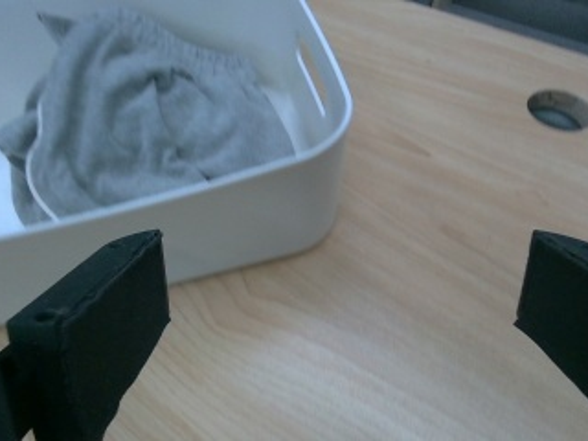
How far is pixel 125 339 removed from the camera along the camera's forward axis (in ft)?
0.243

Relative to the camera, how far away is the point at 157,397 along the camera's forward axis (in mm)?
208

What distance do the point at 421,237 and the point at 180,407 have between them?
169 millimetres

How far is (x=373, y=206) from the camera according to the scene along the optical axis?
267 mm

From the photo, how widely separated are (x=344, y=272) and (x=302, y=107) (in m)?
0.136

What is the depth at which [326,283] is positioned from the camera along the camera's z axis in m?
0.238

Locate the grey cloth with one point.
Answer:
(140, 120)

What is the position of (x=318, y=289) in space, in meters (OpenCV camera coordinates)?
(0.015, 0.041, 0.236)

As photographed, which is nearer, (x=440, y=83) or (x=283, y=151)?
(x=283, y=151)

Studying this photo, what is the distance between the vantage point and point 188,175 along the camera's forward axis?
0.242 metres

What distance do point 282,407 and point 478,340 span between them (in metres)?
0.111

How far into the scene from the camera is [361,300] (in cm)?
23.0

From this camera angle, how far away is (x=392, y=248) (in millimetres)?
248

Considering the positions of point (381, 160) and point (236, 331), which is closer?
point (236, 331)

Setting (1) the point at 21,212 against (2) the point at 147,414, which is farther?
(1) the point at 21,212

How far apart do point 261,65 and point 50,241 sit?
225 millimetres

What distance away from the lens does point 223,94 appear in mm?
274

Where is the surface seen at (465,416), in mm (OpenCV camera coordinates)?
(85, 96, 192)
